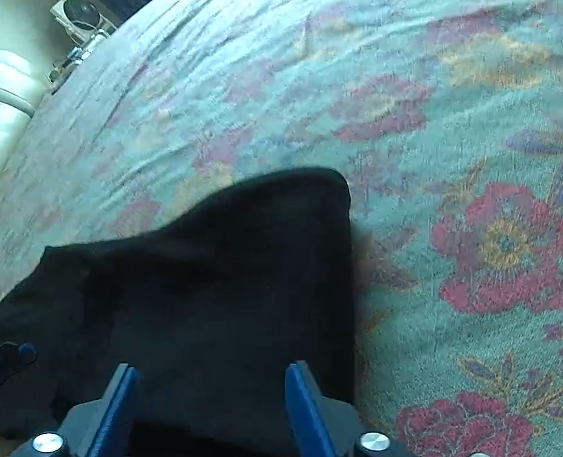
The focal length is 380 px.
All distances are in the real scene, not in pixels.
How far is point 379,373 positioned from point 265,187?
114 millimetres

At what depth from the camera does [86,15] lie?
2125 mm

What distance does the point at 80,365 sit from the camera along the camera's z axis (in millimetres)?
240

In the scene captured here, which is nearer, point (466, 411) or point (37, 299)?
point (466, 411)

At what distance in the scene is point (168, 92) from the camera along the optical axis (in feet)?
1.635

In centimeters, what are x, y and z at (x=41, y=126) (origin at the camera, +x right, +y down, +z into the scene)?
(-88.2, -42.4, 116.9)

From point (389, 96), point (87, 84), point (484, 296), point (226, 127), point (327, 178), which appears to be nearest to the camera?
point (484, 296)

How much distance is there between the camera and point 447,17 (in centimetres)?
26.1

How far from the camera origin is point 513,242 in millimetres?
157

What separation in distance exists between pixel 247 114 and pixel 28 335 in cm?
34.1

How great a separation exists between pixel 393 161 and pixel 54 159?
781mm

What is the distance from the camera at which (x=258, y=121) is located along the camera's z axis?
0.323m

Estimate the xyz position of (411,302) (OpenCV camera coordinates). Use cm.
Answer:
(6.4, 3.4, 17.0)

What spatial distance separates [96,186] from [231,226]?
1.151ft

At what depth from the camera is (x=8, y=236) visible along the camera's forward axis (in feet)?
2.239

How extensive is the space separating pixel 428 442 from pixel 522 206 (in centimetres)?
12.1

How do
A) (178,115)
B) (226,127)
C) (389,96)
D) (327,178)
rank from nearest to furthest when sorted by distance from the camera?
1. (327,178)
2. (389,96)
3. (226,127)
4. (178,115)

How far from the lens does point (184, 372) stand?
18.4 centimetres

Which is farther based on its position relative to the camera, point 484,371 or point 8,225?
point 8,225

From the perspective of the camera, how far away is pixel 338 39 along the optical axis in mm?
326

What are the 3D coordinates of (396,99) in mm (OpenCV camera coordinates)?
(83, -91, 245)

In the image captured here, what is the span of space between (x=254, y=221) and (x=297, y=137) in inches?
4.24

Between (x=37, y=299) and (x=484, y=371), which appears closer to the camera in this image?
(x=484, y=371)
